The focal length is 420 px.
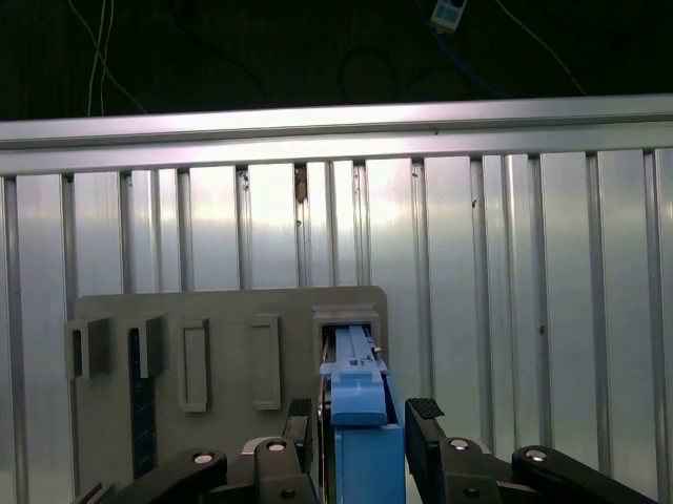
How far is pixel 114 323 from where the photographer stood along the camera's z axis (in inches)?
10.75

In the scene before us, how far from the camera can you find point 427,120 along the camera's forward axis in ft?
0.919

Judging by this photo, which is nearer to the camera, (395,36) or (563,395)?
(563,395)

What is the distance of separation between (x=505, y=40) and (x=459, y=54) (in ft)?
0.425

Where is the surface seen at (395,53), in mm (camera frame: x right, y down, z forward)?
(165, -543, 1105)

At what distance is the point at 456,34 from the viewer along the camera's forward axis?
3.624 feet

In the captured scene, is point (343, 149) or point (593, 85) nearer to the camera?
point (343, 149)

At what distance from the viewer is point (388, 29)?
1.106 meters

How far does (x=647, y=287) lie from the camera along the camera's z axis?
28.1cm

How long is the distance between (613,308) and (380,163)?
7.37 inches

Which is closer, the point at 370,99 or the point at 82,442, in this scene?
the point at 82,442

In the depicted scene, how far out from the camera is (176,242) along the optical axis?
0.282 meters

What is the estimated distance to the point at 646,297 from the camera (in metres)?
0.281

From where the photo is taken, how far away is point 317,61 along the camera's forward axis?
1108mm

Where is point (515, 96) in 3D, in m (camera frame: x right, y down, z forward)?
(0.482, -0.427, 1.099)

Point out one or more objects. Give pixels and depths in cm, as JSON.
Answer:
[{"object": "dark blue strip", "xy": [140, 404], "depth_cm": 25.6}]

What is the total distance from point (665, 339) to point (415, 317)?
0.171m

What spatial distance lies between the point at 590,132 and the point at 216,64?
105.9cm
